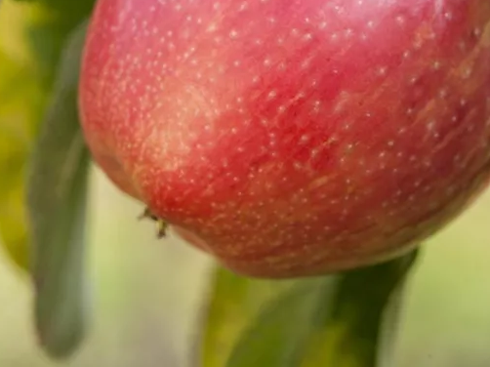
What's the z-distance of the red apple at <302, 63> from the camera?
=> 24.1 centimetres
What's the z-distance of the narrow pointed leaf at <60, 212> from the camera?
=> 31.3 centimetres
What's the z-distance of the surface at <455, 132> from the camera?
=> 24.5 centimetres
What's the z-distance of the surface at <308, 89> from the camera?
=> 24.1 centimetres
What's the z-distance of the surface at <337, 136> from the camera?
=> 24.0 centimetres
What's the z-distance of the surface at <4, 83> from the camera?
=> 31.9 centimetres
